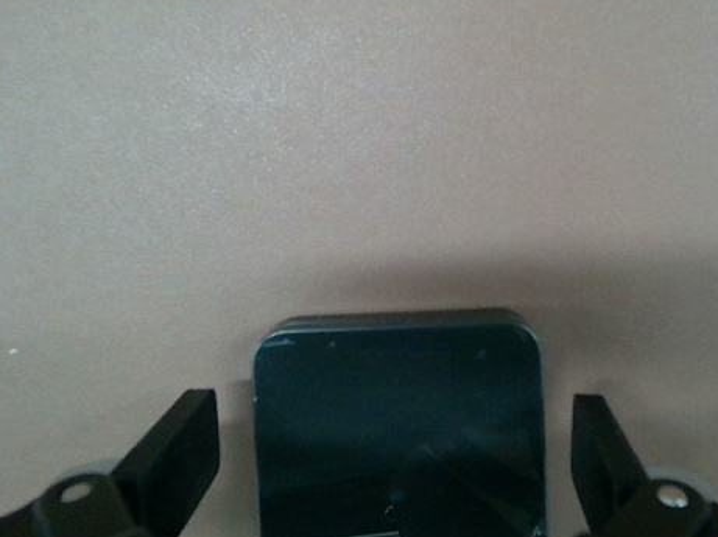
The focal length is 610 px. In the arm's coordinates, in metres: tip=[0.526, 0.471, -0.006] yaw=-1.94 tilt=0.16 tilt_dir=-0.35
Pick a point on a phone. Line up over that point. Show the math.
Phone: pixel (399, 421)
Going straight down, the gripper lands at: (400, 408)
Offset right in the picture ≈ 0.001 m
Offset up in the picture ≈ 0.000 m
Picture right, in the arm's axes = (cos(yaw), sin(yaw)) = (cos(-1.94), sin(-1.94)) = (-0.361, -0.933)
Picture up, in the arm's axes = (-sin(yaw), cos(yaw)) = (0.933, -0.361)
Move = offset right * picture right + offset up * picture up = 0.001 * (-0.361, -0.933) + 0.000 * (0.933, -0.361) = (0.000, -0.001) m
Target = tip + move = (0.526, 0.471) + (0.000, -0.001) = (0.526, 0.470) m
Length of the move = sqrt(0.000^2 + (-0.001)^2) = 0.001 m
Lined up already (within 0.02 m)? 0.001 < 0.02, so yes
